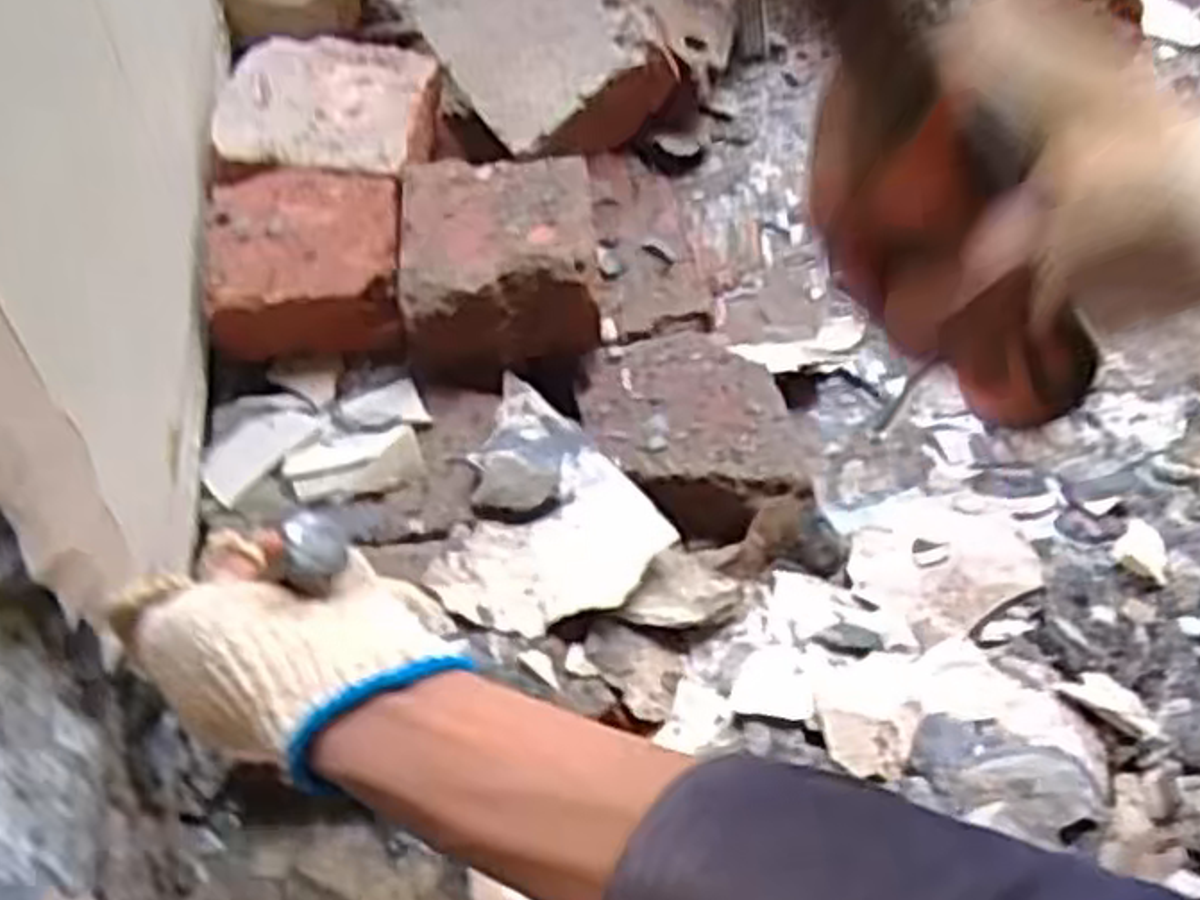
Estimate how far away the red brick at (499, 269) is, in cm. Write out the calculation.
Opposite edges: (497, 161), (497, 380)
Real span: about 12.1 cm
Span in pixels = 380 - 161 = 219 px
Focal length: about 1170 px
Distance from the camera = focal length * real span / span in pixels = 1170 * 12.1 / 219 = 64.6 cm
